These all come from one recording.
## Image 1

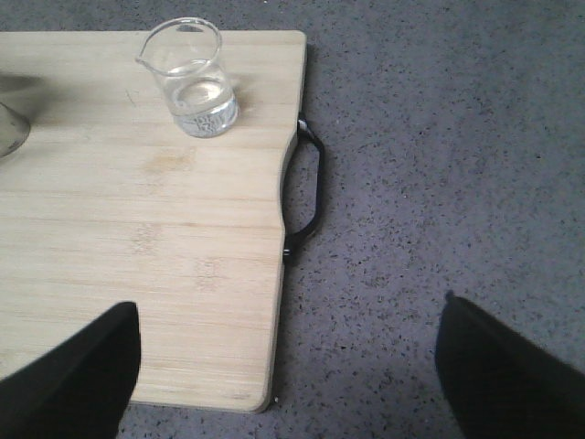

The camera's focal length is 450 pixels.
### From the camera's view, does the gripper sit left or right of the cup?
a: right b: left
a

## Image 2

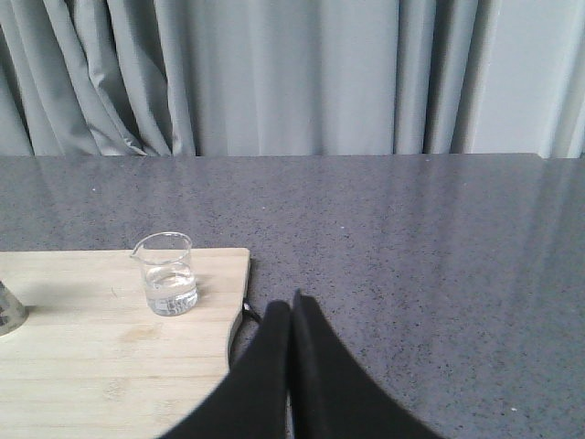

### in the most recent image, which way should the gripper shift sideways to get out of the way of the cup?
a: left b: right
b

